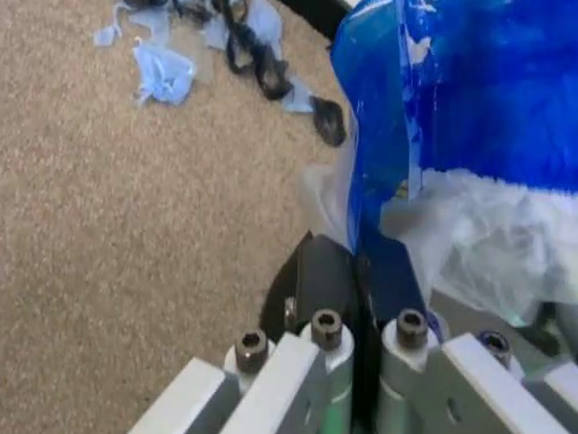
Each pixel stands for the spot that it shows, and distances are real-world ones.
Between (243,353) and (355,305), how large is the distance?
3.3 cm

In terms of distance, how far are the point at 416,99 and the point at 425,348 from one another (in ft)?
0.18

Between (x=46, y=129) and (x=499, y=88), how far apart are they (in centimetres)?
34.9

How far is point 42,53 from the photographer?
34.7 centimetres

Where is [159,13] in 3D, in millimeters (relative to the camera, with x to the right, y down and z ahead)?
(-139, -165, 412)

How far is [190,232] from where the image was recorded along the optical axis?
0.35 metres

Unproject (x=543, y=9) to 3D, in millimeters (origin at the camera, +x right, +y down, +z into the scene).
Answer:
(68, -42, 95)

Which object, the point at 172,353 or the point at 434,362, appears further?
the point at 172,353

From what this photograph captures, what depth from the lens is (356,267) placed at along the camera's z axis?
11.1 centimetres

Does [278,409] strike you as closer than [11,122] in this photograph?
Yes

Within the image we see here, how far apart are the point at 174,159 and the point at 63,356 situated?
6.26 inches

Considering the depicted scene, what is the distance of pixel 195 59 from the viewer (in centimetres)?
41.4

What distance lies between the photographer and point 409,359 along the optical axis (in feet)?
0.27

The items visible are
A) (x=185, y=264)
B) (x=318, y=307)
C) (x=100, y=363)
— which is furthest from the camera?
(x=185, y=264)

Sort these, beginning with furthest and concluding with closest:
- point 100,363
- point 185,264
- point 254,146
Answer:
point 254,146 > point 185,264 > point 100,363

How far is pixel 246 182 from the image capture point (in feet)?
1.30

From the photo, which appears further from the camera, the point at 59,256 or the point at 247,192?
the point at 247,192

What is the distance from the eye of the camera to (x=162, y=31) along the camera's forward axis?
0.41 m

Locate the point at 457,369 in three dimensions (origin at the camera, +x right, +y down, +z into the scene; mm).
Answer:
(33, 22, 69)

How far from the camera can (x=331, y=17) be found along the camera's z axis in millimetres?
516

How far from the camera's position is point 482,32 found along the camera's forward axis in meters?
0.10

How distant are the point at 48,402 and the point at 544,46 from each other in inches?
12.77

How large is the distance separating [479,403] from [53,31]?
415 millimetres
